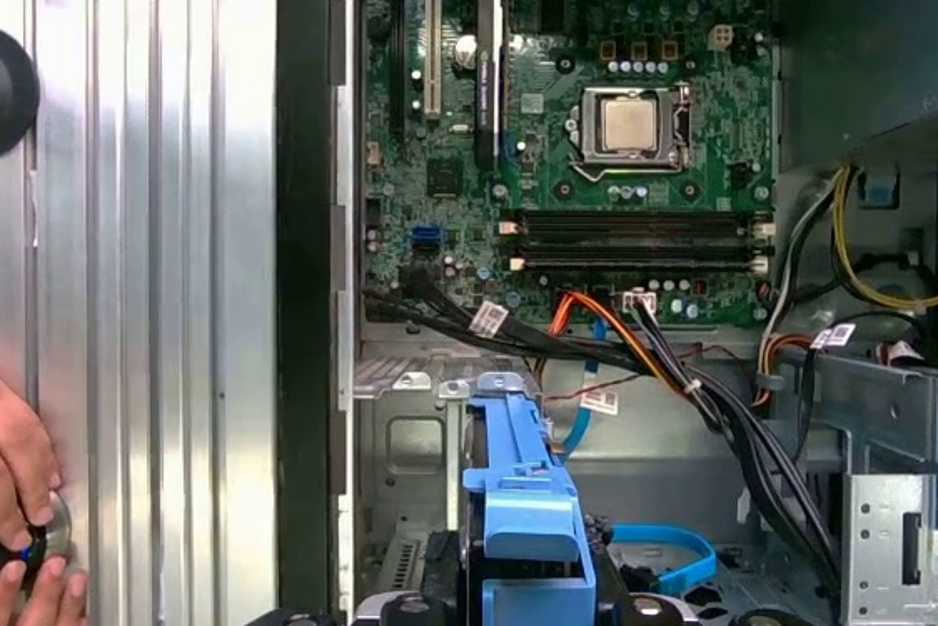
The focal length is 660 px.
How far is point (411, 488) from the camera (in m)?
0.412
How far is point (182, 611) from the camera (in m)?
0.421
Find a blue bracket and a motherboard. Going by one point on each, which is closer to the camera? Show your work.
Blue bracket: pixel (536, 618), depth ≈ 12.1 cm
Motherboard: pixel (569, 89), depth ≈ 39.2 cm
Compare the depths: 12.1 < 39.2
Closer to the camera: blue bracket
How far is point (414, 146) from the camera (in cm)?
39.3
